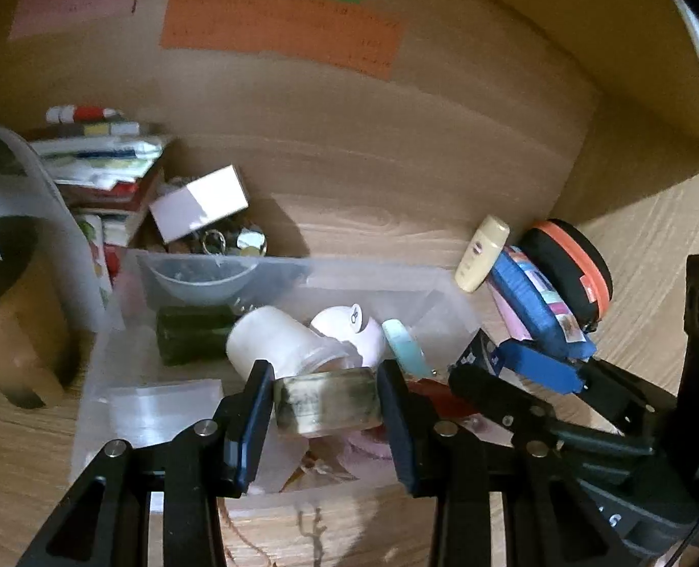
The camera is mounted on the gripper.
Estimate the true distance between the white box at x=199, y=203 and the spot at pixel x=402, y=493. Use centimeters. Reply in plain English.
About 25.1 cm apart.
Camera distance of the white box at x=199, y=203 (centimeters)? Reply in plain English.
Around 20.4 cm.
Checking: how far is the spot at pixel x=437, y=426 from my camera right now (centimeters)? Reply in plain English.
Looks like 7.9 cm.
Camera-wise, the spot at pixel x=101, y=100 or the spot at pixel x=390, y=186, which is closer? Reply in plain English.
The spot at pixel x=101, y=100 is nearer.
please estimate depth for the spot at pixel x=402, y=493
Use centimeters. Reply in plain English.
I'd say 17.9 cm.
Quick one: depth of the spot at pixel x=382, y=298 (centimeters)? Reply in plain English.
It's about 27.3 cm away.
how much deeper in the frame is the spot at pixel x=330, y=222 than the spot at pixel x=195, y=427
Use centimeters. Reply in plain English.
The spot at pixel x=330, y=222 sits 26.1 cm further back.
